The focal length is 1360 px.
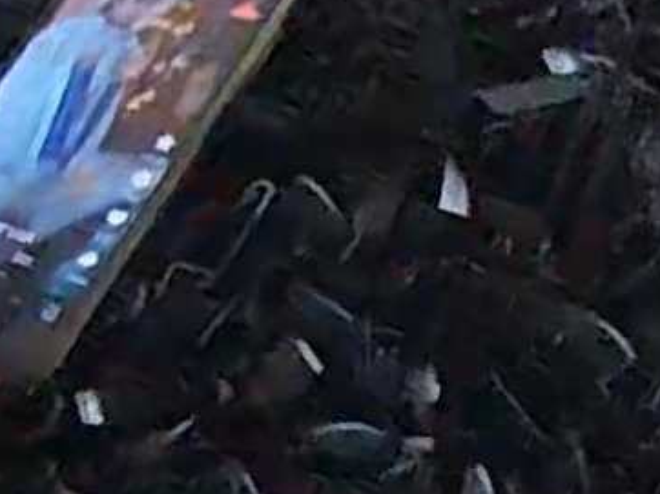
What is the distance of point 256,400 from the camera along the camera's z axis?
13.99 inches

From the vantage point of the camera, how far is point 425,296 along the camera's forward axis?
0.356 m

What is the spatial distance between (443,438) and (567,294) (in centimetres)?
5.0

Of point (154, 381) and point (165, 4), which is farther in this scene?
point (165, 4)

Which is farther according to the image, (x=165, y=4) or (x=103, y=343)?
(x=165, y=4)

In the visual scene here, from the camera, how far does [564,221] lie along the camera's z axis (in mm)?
364

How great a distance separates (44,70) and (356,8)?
96mm

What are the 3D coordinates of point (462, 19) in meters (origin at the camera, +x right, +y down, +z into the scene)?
(0.040, -0.068, 0.404)

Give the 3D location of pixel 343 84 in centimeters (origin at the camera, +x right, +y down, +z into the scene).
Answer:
(0.4, -4.7, 39.3)

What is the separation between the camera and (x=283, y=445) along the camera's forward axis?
34.8 cm

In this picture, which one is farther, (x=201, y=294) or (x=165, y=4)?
(x=165, y=4)

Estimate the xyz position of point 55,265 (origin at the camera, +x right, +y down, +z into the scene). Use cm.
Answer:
(-7.4, 0.5, 37.6)

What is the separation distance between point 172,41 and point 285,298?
3.88 inches

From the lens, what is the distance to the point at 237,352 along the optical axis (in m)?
0.361

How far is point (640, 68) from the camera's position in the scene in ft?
1.282

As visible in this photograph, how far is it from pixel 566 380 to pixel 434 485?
43mm

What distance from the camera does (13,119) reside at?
0.411 metres

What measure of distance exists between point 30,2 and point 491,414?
0.212 meters

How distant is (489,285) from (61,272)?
0.116 meters

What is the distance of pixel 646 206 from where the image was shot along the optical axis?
0.363 m

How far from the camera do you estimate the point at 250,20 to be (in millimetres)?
413
